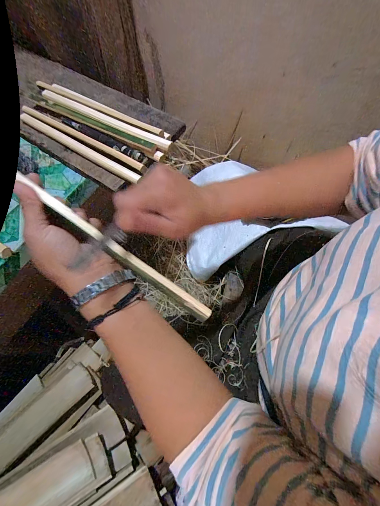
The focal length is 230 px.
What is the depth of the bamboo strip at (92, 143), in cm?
43.5
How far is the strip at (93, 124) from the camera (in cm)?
44.2
